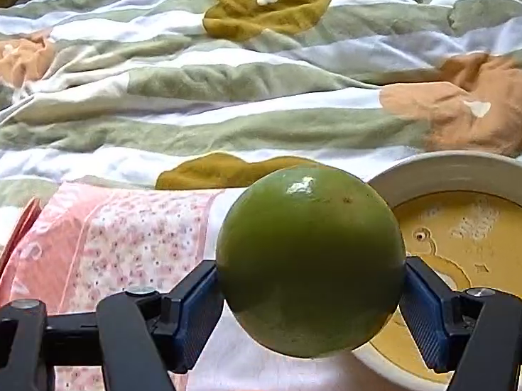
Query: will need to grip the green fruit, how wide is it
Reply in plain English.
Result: The green fruit is roughly 47 millimetres across.
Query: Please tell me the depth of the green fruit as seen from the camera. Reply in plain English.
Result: In this image, the depth of the green fruit is roughly 128 millimetres.
